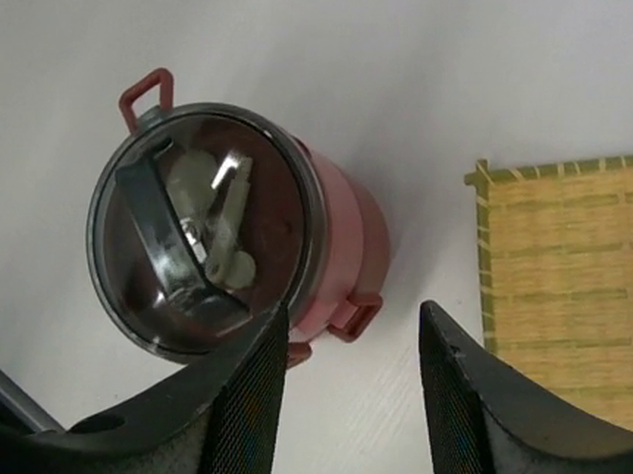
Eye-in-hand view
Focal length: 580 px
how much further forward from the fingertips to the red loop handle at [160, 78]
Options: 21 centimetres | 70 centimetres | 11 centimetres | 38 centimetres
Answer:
21 centimetres
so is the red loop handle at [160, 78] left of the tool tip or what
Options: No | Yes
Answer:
Yes
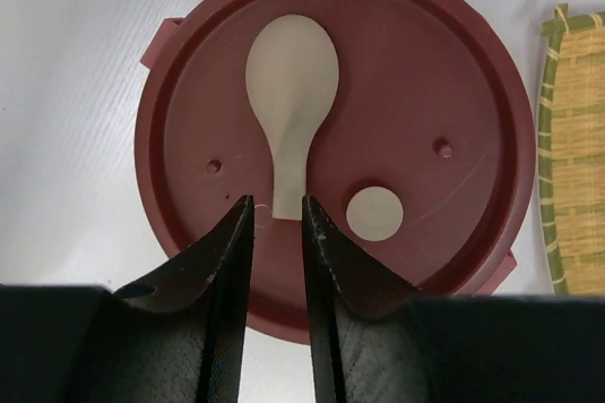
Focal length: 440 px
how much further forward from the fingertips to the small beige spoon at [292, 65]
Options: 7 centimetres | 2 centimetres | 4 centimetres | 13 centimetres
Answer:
4 centimetres
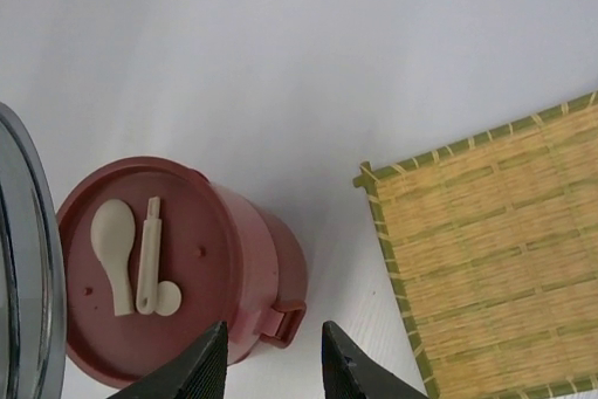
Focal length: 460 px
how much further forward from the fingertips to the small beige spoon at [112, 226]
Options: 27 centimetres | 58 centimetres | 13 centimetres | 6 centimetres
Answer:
13 centimetres
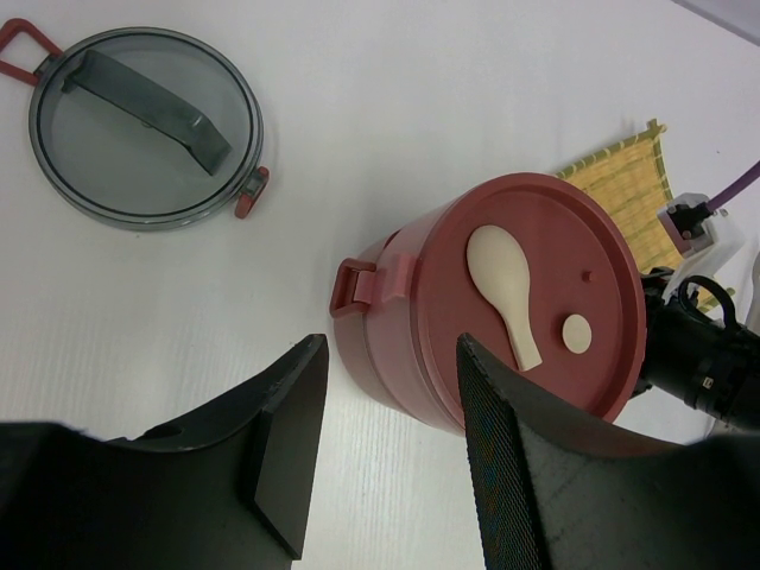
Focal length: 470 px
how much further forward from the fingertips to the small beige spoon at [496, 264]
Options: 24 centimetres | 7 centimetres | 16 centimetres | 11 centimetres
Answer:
7 centimetres
